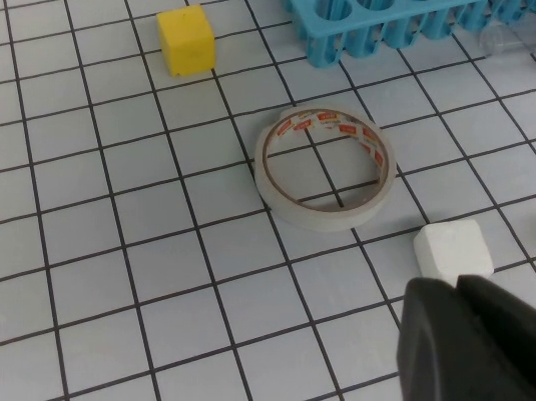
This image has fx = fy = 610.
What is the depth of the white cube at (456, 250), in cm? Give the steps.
True span ≈ 4.1 cm
Edges: (417, 260), (485, 244)
Apparent span = sqrt((485 - 417)^2 + (260 - 244)^2) = 70 px
Depth = focal length * true span / apparent span = 610 * 4.1 / 70 = 35.7 cm
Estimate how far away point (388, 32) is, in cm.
48.5
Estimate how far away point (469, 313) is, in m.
0.10
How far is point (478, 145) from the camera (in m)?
0.44
